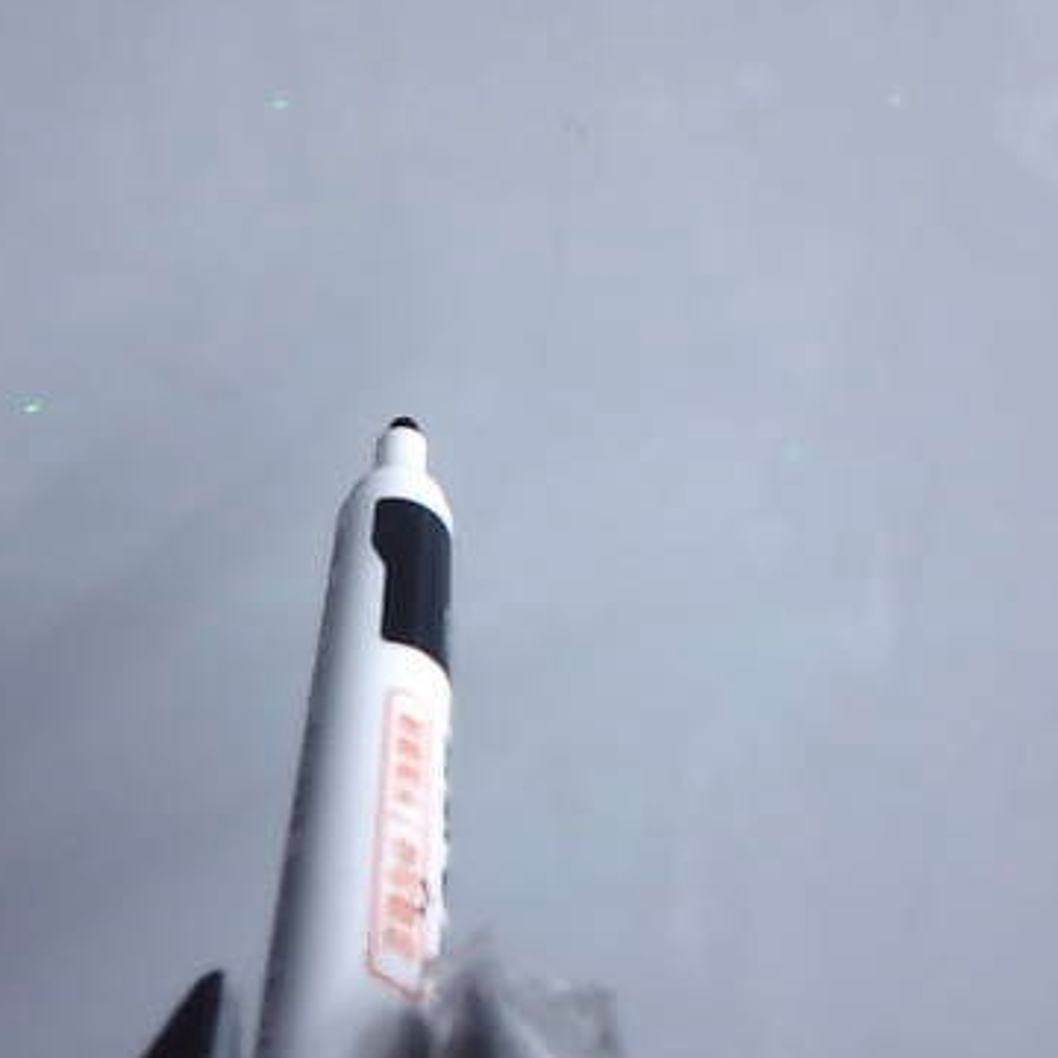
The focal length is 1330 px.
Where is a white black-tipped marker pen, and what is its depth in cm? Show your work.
Location: (365, 859)
Edge pixels: (295, 799), (441, 815)
Apparent size = sqrt((441 - 295)^2 + (815 - 799)^2) = 147 px
Real size: about 1.3 cm
Distance from the camera = focal length * real size / apparent size = 1330 * 1.3 / 147 = 11.8 cm
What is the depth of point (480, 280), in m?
0.32
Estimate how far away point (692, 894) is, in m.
0.38
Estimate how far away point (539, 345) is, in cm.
32.5
